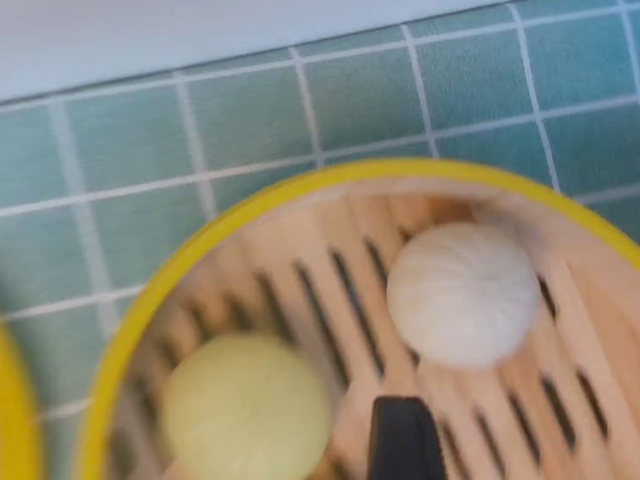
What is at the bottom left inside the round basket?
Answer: It is a pale yellowish-green round object that looks like a bun.
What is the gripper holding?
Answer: Nothing that can be seen.
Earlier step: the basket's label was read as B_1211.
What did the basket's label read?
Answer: The basket's label read B_1211.
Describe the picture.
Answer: A round, slatted steamer basket with a yellow rim holds two bun-like objects on a green surface with a white grid, with a dark gripper tip at the bottom edge.
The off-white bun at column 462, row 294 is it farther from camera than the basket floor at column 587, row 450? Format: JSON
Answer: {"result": false}
